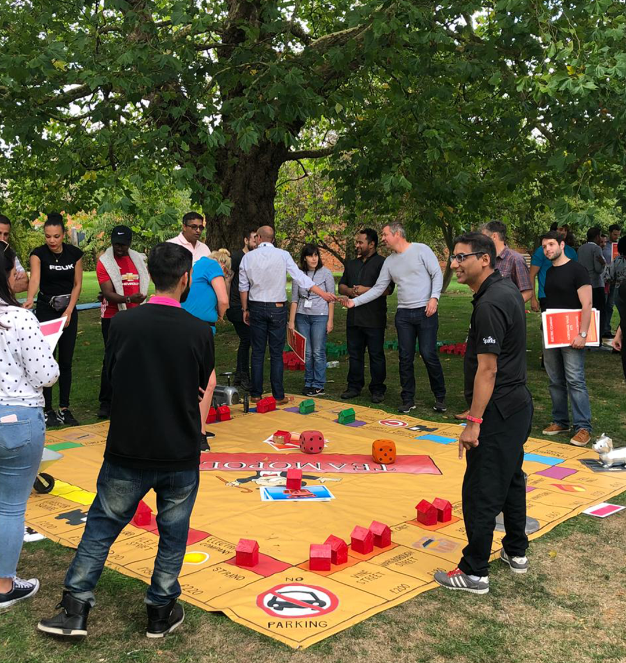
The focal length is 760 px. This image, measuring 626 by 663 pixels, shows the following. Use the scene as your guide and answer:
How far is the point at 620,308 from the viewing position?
722cm

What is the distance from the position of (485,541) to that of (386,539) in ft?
2.76

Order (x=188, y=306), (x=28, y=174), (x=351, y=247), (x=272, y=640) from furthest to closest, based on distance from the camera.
(x=351, y=247)
(x=28, y=174)
(x=188, y=306)
(x=272, y=640)

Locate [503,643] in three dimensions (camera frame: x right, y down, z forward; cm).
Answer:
(95, 155, 377)

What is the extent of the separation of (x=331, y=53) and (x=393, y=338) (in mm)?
7028

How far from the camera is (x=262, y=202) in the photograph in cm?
1600

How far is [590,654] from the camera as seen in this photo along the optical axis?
12.1ft

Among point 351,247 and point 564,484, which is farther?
point 351,247

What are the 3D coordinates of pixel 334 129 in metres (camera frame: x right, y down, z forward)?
(0.45, -4.14, 15.51)

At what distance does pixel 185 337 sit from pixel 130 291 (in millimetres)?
5245

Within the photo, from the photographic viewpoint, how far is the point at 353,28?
12.2m

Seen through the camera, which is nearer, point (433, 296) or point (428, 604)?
point (428, 604)

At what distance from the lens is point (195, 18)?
10102mm

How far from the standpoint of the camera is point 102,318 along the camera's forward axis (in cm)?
878

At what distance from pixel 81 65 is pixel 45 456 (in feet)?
20.1

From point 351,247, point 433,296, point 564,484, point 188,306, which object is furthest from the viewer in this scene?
point 351,247

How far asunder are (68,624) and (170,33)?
35.3ft

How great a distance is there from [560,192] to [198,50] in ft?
19.2

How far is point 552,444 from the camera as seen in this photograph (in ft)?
25.0

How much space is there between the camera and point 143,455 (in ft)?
11.9

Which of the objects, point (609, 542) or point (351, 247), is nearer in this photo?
point (609, 542)

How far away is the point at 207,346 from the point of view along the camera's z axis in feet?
12.2

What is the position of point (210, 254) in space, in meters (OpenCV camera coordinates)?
(-1.12, -0.84, 8.27)
